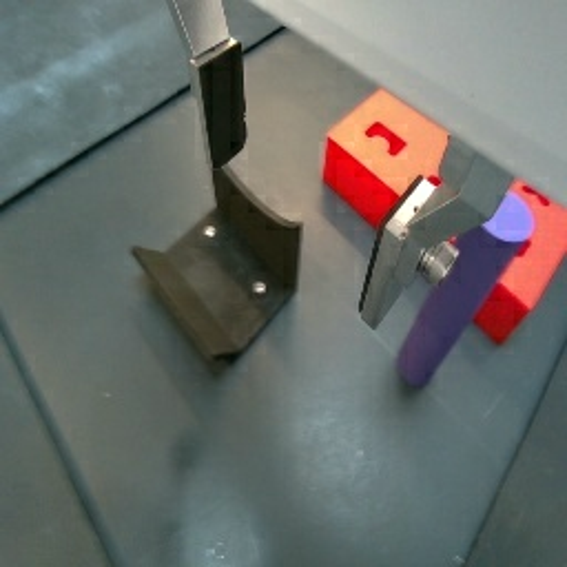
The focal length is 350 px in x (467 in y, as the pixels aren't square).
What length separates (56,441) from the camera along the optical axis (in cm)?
28.0

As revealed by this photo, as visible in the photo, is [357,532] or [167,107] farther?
[167,107]

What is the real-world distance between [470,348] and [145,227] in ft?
1.13

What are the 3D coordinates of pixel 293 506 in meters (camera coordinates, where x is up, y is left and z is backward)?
(-0.128, -0.012, -0.263)

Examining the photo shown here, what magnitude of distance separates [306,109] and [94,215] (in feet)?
0.95

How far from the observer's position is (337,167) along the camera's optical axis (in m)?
0.39

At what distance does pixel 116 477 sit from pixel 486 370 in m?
0.32

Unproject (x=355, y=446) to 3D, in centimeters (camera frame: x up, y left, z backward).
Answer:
(-10.0, -6.4, -28.3)

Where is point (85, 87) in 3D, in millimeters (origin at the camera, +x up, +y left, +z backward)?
(182, 238, -425)

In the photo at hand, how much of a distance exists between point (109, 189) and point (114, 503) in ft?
0.87

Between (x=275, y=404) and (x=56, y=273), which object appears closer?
(x=275, y=404)

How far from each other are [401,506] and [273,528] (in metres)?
0.10

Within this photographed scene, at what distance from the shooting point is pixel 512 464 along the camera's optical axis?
270 millimetres

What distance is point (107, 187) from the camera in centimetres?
40.6

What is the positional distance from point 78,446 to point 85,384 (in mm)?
41

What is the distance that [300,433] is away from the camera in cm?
28.7

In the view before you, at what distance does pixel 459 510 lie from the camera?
0.26m

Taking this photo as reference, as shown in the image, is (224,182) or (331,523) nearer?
(331,523)

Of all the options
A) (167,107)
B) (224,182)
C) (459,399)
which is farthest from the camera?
(167,107)

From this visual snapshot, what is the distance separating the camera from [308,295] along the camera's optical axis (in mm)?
345

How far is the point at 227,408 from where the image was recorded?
0.967 feet

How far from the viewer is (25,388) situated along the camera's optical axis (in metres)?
0.29

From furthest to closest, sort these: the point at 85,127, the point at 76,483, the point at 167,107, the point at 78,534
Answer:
the point at 167,107
the point at 85,127
the point at 76,483
the point at 78,534
